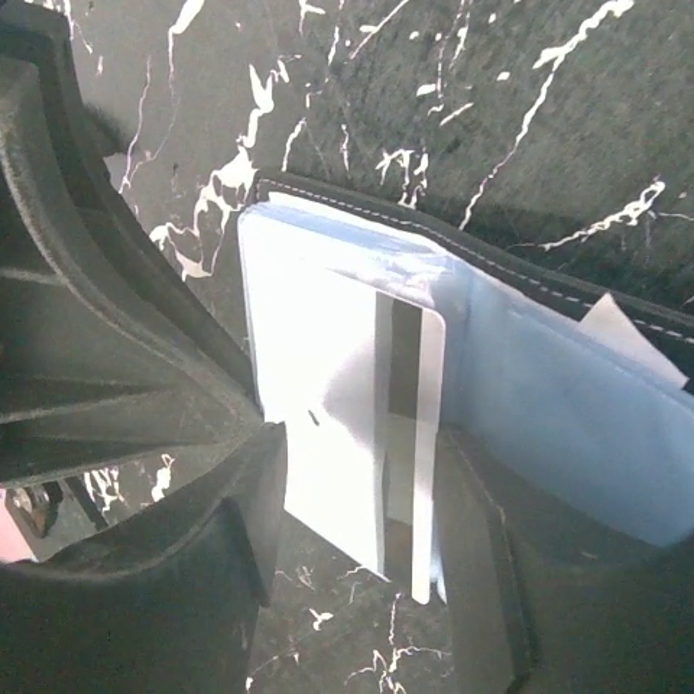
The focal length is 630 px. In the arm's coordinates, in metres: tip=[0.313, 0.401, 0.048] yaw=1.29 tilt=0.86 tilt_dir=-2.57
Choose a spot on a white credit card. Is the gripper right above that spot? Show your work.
White credit card: pixel (353, 420)
Where the gripper would land: (372, 426)
Offset right in the image ≈ -0.006 m
Offset up in the image ≈ 0.000 m
Image right, in the arm's axes = (cos(yaw), sin(yaw)) = (cos(1.29), sin(1.29)) = (0.277, 0.961)
Image up, in the arm's axes = (-sin(yaw), cos(yaw)) = (-0.961, 0.277)
Move = offset right × image right + offset up × image up = -0.006 × (0.277, 0.961) + 0.000 × (-0.961, 0.277) = (-0.002, -0.006) m
New position = tip + move = (0.313, 0.401) + (-0.002, -0.006) = (0.311, 0.395) m
Length of the move = √((-0.002)² + (-0.006)²) = 0.006 m
Lined up (within 0.02 m)? 0.006 < 0.02, so yes
